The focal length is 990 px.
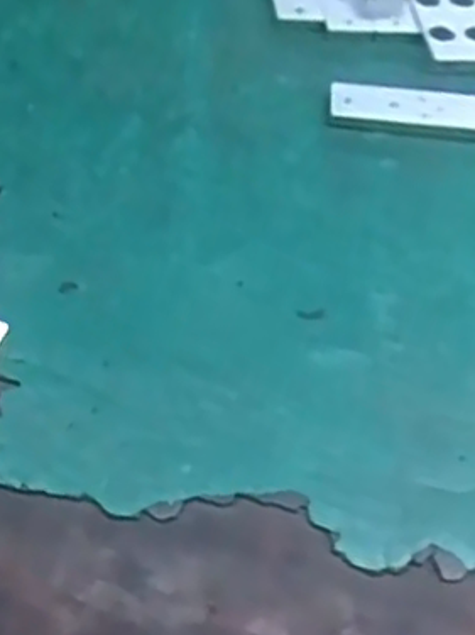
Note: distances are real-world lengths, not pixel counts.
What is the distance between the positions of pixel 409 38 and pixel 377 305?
0.278m

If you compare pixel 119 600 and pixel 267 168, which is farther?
pixel 267 168

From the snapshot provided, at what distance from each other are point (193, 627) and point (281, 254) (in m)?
0.249

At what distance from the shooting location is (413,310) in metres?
0.598

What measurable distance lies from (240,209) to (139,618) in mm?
283

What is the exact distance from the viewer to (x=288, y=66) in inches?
29.52

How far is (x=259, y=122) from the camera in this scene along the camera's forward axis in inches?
27.71

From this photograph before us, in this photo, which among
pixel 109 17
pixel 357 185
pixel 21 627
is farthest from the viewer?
pixel 109 17

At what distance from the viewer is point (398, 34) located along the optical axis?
0.772 metres

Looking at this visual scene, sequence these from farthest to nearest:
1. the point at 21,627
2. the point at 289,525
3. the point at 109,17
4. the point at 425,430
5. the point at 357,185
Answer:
1. the point at 109,17
2. the point at 357,185
3. the point at 425,430
4. the point at 289,525
5. the point at 21,627

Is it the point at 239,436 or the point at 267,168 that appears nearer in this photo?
the point at 239,436

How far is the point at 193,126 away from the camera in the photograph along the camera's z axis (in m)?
0.694

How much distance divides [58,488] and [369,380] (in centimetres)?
18.6

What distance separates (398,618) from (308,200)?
0.286 meters

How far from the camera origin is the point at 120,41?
746 mm

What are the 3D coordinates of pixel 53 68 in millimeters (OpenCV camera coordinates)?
(-134, -181, 709)

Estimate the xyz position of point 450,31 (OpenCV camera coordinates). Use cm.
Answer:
(16.6, -22.3, 78.3)

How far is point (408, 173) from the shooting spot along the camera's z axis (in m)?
0.681

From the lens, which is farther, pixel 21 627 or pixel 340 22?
pixel 340 22

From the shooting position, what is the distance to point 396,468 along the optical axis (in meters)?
0.535

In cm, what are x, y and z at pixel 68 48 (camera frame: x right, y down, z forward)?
(-12.5, -20.0, 72.3)

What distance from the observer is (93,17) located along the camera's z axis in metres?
0.758

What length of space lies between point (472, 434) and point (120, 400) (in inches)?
7.60
